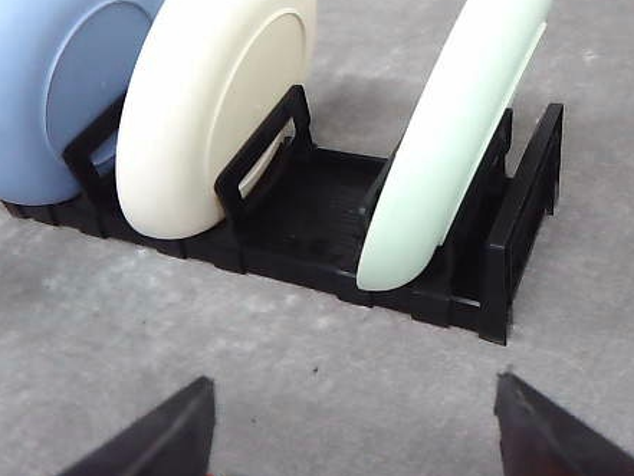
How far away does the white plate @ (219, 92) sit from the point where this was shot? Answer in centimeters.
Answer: 33.9 centimeters.
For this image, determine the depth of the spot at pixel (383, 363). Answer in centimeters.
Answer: 36.2 centimeters.
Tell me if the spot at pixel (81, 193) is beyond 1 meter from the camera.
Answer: No.
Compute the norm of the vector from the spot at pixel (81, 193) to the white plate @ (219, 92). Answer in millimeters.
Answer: 187 millimeters.
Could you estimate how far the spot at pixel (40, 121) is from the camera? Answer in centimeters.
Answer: 40.7 centimeters.
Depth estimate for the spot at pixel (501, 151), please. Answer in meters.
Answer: 0.384 meters.
